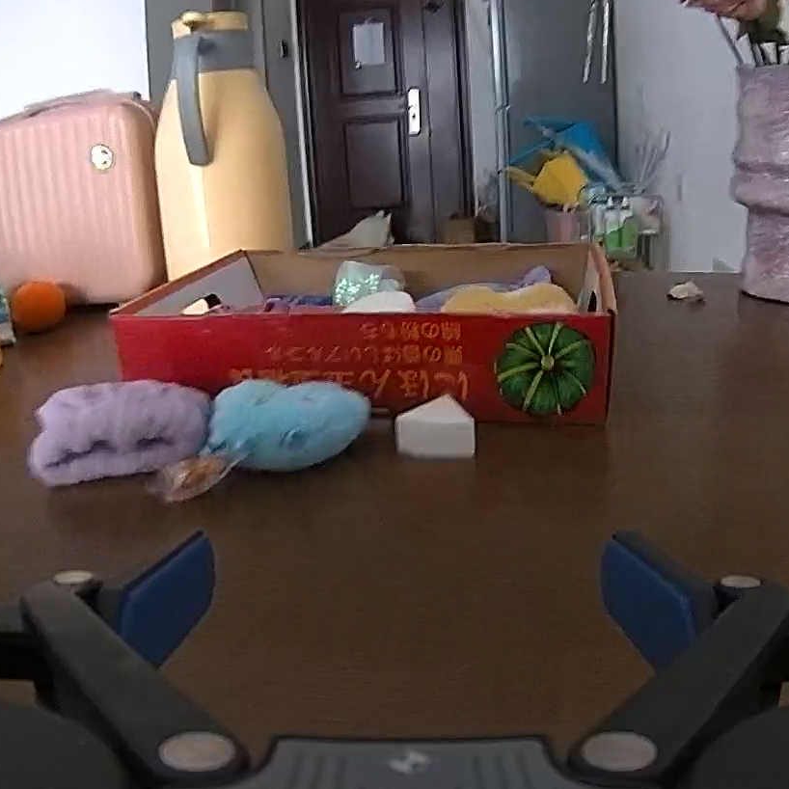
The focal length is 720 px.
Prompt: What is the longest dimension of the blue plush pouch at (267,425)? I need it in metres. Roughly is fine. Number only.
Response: 0.08

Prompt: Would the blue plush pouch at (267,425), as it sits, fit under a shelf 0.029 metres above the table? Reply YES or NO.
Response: NO.

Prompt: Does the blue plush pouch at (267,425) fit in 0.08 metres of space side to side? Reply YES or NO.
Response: YES.

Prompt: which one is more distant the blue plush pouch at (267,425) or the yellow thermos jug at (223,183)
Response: yellow thermos jug

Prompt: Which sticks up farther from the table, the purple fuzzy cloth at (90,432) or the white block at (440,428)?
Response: purple fuzzy cloth

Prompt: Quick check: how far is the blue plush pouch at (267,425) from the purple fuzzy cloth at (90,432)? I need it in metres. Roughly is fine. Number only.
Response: 0.10

